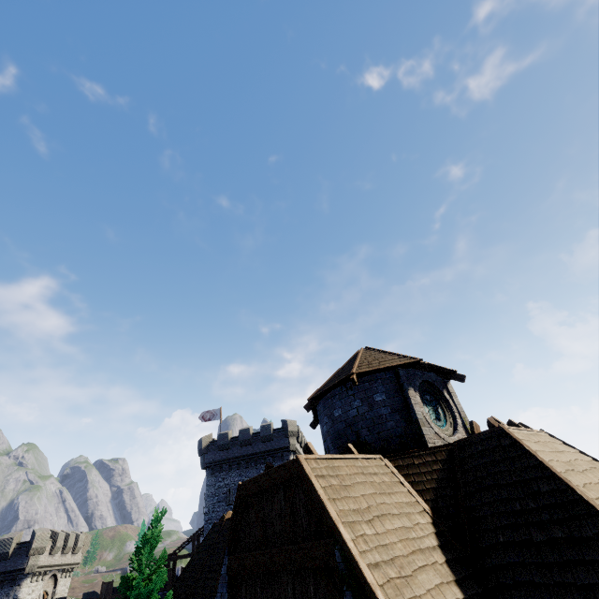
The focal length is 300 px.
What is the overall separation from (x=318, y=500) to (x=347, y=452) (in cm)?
273

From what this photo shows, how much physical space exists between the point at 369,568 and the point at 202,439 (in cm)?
3433

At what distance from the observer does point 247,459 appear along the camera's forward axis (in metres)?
33.5

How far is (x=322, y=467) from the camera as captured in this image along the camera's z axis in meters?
7.17

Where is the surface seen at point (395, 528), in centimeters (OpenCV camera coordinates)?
(202, 482, 631)

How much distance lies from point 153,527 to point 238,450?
2033cm

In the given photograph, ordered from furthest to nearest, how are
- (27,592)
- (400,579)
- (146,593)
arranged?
(27,592)
(146,593)
(400,579)

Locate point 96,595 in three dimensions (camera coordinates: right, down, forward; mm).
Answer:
(-22348, 32670, 33031)

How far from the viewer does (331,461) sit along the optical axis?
24.6 ft

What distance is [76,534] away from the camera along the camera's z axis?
3694 centimetres

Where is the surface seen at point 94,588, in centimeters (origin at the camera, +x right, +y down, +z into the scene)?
(-4967, 7014, 7275)

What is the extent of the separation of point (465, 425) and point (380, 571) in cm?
757

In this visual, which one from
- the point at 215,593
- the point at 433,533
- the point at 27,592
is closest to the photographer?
the point at 433,533

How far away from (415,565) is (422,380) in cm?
643

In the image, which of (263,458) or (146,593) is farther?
(263,458)

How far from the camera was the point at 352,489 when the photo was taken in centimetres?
686

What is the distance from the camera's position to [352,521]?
599 centimetres

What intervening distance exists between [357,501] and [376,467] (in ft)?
5.80

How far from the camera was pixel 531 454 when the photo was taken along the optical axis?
683cm

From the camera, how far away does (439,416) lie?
10898mm

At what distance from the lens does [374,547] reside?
5.64 meters

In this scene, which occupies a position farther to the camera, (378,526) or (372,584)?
(378,526)
